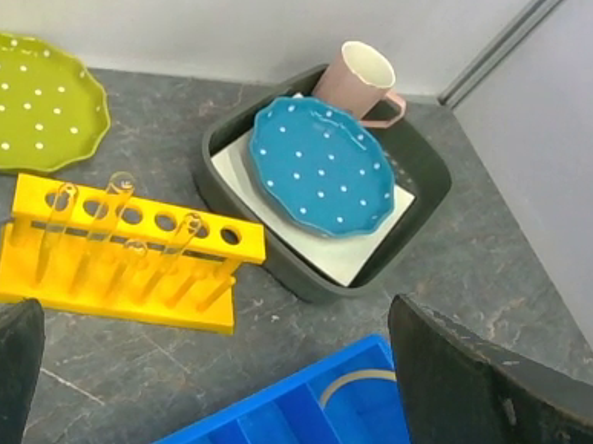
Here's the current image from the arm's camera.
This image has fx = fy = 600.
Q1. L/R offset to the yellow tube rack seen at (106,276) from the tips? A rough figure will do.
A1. left by 11 centimetres

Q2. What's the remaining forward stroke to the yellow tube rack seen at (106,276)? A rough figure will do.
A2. 25 centimetres

